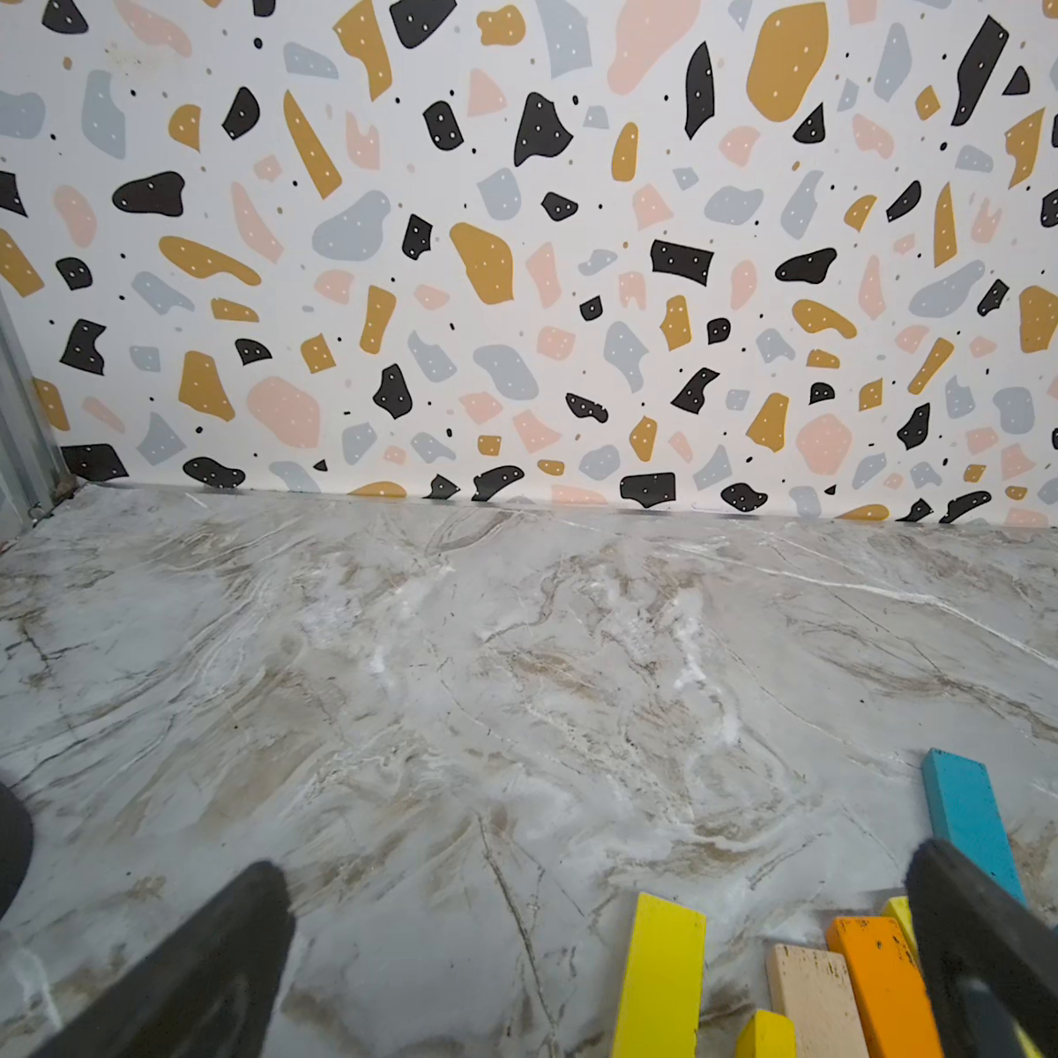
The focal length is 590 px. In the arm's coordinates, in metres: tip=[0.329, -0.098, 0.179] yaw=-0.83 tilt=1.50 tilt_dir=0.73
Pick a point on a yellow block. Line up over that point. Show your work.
Yellow block: pixel (662, 971)
Spot straight below the gripper: below the image
Offset right in the image ~ 0.051 m
Offset up in the image ~ 0.063 m
Image right, in the arm's axes = (cos(yaw), sin(yaw)) = (cos(-0.83), sin(-0.83)) = (0.675, -0.738)
Image up, in the arm's axes = (-sin(yaw), cos(yaw)) = (0.738, 0.675)
Move = offset right * image right + offset up * image up = 0.051 * (0.675, -0.738) + 0.063 * (0.738, 0.675) = (0.081, 0.005) m
Target = tip + move = (0.329, -0.098) + (0.081, 0.005) = (0.410, -0.093) m
Distance to move = sqrt(0.081**2 + 0.005**2) = 0.081 m
Lined up to begin with (within 0.02 m)? 0.081 >= 0.02, so no
